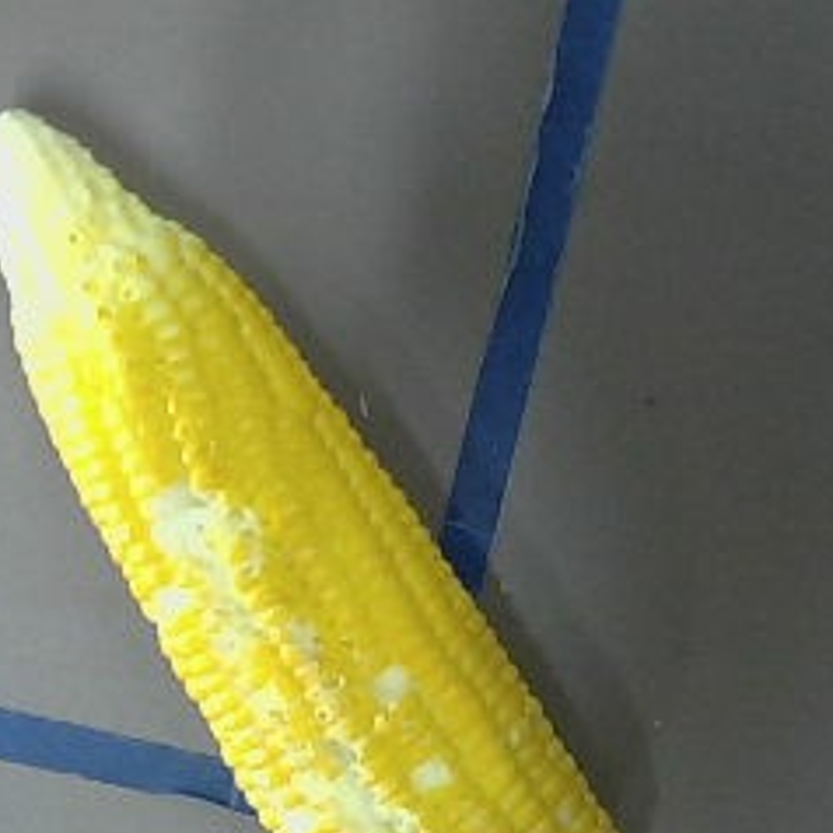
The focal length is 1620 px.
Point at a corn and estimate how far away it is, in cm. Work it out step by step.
Pixel: (407, 775)
Edge pixels: (165, 654), (407, 505)
Apparent span = sqrt((407 - 165)^2 + (654 - 505)^2) = 284 px
Actual span: about 4.8 cm
Distance = focal length * actual span / apparent span = 1620 * 4.8 / 284 = 27.4 cm
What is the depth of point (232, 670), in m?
0.273
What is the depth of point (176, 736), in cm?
31.7
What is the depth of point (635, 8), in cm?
30.5
